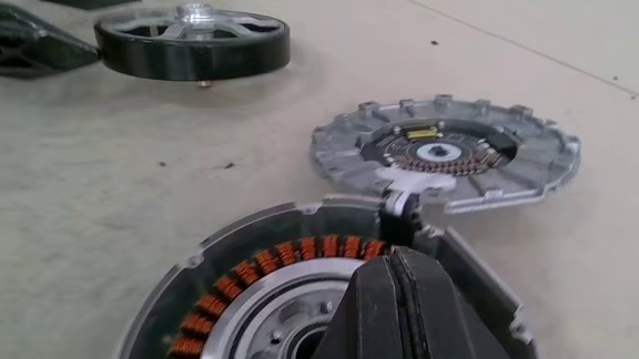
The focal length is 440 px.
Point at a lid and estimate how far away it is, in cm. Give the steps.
Position in the image: (467, 155)
Edge pixels: (313, 134), (575, 172)
Apparent size = √((575 - 313)² + (172 - 134)²) = 265 px
Actual size ≈ 9.2 cm
Depth = focal length × actual size / apparent size = 440 × 9.2 / 265 = 15.3 cm
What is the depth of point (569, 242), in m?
0.149
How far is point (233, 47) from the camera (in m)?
0.188
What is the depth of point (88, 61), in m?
0.204
